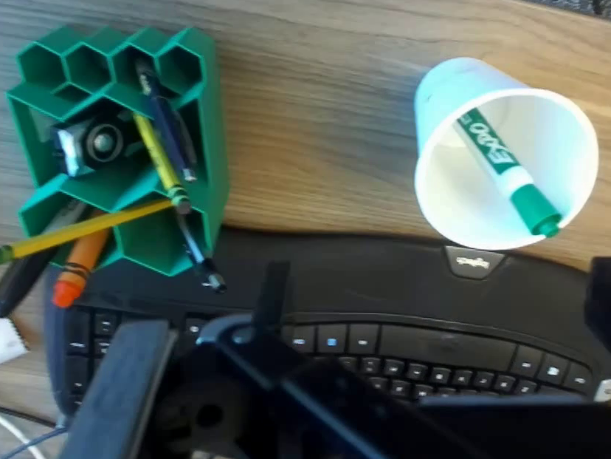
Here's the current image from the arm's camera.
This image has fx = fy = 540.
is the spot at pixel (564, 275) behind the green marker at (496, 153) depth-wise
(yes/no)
yes
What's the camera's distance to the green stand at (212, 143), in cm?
31.8 centimetres.
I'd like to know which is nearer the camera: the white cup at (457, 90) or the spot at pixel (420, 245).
Closer: the white cup at (457, 90)
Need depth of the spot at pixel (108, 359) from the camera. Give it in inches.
Depth: 4.3 inches.
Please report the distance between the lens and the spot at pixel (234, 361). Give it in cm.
It's about 11.0 centimetres away.
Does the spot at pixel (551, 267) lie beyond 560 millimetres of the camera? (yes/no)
no
